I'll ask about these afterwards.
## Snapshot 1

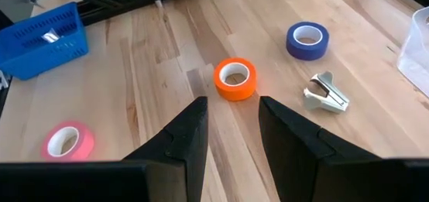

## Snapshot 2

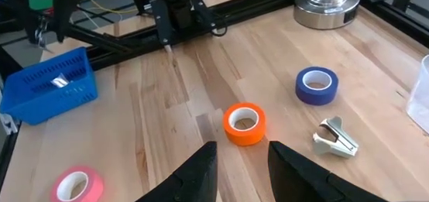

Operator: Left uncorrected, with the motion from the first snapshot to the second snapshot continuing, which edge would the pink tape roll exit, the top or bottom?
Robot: bottom
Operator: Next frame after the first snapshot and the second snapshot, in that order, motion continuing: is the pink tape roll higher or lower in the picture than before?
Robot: lower
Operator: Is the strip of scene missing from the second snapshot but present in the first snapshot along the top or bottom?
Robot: bottom
